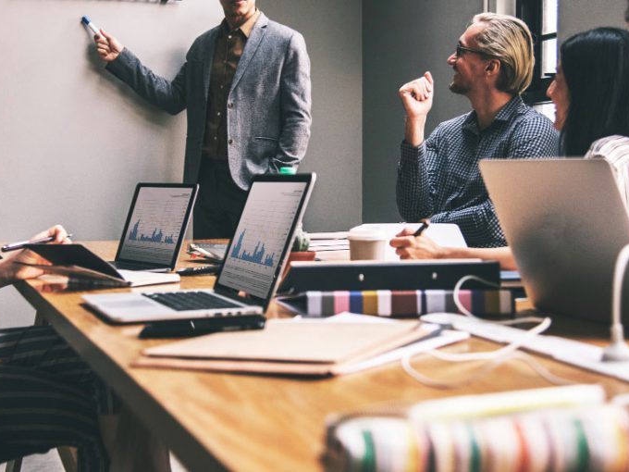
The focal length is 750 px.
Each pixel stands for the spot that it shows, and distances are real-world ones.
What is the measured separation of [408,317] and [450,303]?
0.06 m

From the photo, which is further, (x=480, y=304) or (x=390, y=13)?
(x=390, y=13)

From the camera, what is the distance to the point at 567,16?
3.16m

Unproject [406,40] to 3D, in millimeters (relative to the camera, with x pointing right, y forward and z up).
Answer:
(536, 4384, 1139)

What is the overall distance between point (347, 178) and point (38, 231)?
2395 millimetres

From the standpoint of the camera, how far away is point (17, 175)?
9.72 ft

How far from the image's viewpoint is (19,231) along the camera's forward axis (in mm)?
2974

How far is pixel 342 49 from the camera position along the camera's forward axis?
4.87 m

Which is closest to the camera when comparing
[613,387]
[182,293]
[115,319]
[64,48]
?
[613,387]

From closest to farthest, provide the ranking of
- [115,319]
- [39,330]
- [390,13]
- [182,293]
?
[115,319], [182,293], [39,330], [390,13]

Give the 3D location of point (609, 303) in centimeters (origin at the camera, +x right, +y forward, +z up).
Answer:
(39, 99, -9)

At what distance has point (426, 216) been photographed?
250cm

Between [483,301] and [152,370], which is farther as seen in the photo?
[483,301]

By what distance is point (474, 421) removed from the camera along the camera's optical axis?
39cm

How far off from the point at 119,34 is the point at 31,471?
174 cm

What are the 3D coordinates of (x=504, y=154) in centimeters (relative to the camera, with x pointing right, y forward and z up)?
(60, 236, 26)

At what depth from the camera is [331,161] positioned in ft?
16.1

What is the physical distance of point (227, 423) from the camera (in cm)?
58

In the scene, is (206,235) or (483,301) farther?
(206,235)

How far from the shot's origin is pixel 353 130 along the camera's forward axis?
4940 millimetres

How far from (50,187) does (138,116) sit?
0.47 metres

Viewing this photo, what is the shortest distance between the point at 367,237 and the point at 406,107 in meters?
0.95

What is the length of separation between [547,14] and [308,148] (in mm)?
1778
